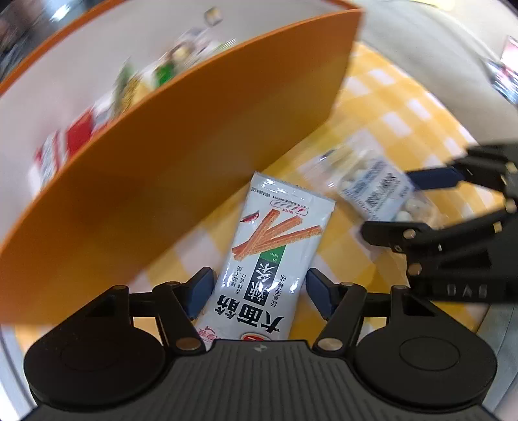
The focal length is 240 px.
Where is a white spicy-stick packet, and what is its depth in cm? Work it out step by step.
Position in the image: (283, 221)
Opposite edges: (227, 258), (301, 286)
Span in the image = √((301 − 227)² + (286 − 258)²) = 79 px
True span ≈ 5.1 cm
Depth = focal length × true span / span in the image = 240 × 5.1 / 79 = 15.5 cm
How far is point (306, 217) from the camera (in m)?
0.17
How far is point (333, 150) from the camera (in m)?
0.19
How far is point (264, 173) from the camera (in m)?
0.19
